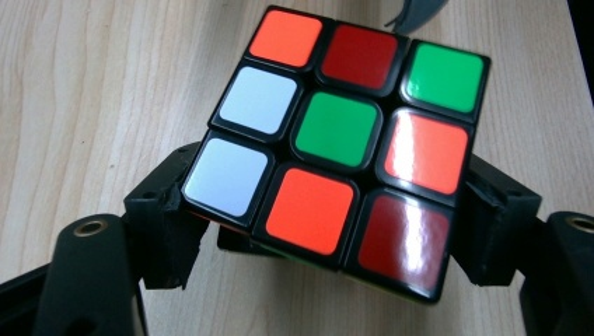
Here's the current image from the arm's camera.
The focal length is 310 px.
Input: I'm wondering how far the spot at (245, 84) is from the spot at (348, 303). [centimeters] Digits only.
Output: 8.2
Input: Is the spot at (551, 298) or the spot at (556, 156) the nearer one?
Output: spot at (551, 298)
Input: Estimate the camera's range to the spot at (278, 87). [centimeters] Digits only.
Output: 6.4
Input: Out of the spot at (245, 84) and the spot at (24, 34), which is closer in?
Output: spot at (245, 84)
